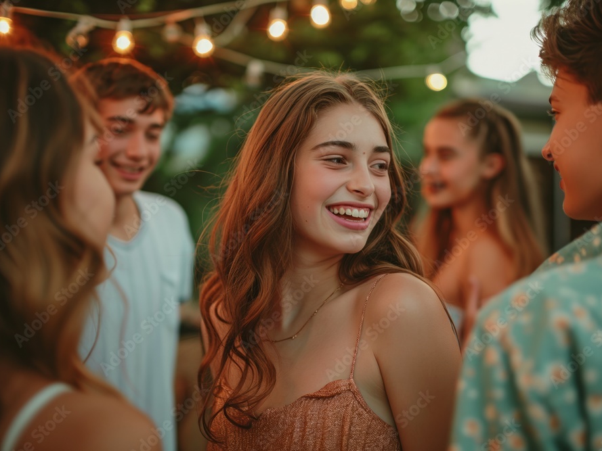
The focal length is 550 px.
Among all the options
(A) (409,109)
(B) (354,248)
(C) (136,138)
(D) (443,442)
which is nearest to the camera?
(D) (443,442)

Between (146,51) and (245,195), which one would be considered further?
(146,51)

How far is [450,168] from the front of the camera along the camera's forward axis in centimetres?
322

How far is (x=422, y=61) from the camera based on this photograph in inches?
132

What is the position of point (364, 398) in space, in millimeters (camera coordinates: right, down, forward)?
(188, 511, 1622)

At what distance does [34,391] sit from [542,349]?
2.84 ft

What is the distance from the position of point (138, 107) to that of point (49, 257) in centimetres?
170

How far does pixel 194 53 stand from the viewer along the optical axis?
311 centimetres

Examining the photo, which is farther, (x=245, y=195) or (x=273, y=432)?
(x=245, y=195)

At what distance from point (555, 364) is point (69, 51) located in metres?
2.72

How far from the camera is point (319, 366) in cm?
173

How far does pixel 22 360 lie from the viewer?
106 cm

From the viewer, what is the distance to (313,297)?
77.9 inches

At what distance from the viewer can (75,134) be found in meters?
1.17

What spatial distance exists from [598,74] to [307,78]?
3.66 feet

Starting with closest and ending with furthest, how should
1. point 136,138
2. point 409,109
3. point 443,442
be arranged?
1. point 443,442
2. point 136,138
3. point 409,109

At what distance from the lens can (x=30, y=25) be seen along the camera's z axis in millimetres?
2595

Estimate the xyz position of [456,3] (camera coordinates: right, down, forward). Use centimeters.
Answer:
(90, -130, 320)

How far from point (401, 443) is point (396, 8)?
2.47 meters

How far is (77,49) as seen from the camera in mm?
2792

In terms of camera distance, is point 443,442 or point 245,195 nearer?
point 443,442

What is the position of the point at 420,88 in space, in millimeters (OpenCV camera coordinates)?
(764, -871, 3498)

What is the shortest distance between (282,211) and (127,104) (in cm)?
116
